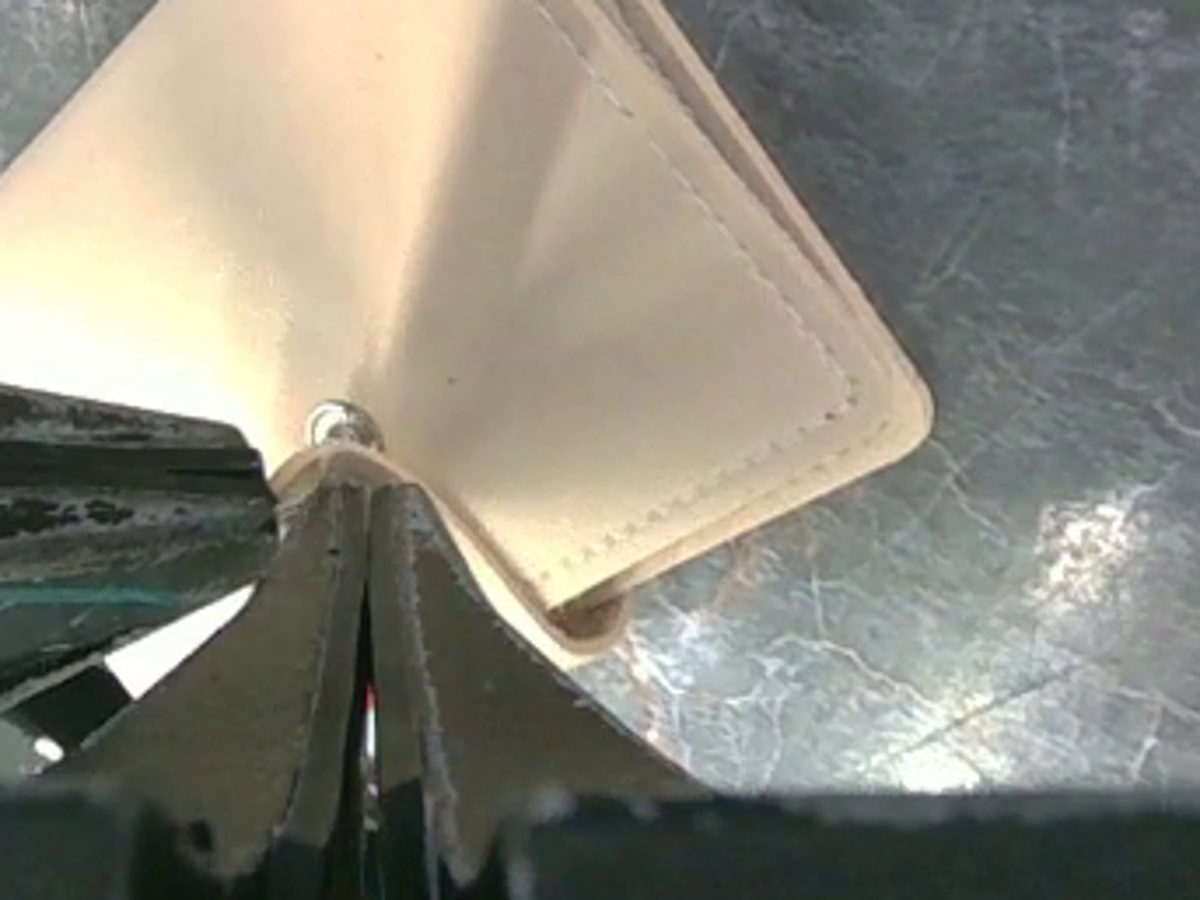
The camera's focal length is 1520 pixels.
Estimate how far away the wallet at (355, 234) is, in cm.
15.3
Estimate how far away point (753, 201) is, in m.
0.14
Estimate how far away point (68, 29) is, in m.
0.18
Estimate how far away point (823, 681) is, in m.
0.16
